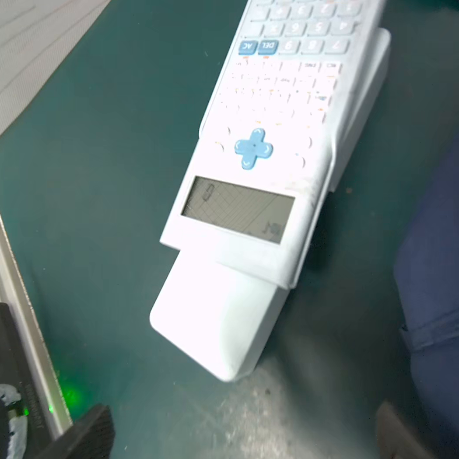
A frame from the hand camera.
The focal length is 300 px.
> To get my fingers lined up with the calculator at pixel (277, 117), which way and how far do I move sideways? (Unit: millimetres)
23 millimetres right
> What's the gripper-frame vertical offset between the gripper's line and the calculator at pixel (277, 117)? (Unit: millimetres)
78 millimetres up
> How far is the calculator at pixel (277, 117) in front of your fingers, counting only the direction they point? (Unit: millimetres)
about 100 millimetres
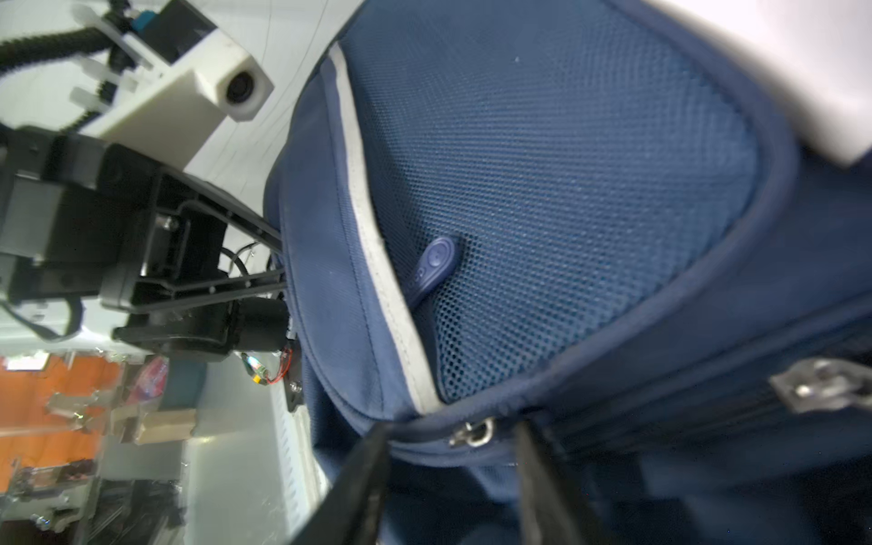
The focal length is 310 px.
> To get my fingers lined up with the bag at pixel (549, 131), which way and how far do I move sideways? (Unit: millimetres)
31 millimetres right
> What's the gripper-frame vertical offset between the gripper's line and the bag at pixel (549, 131)? (Unit: millimetres)
80 millimetres up
> How far is the bag at pixel (549, 131) in front of your fingers, counting only the direction they point? (Unit: millimetres)
about 32 millimetres
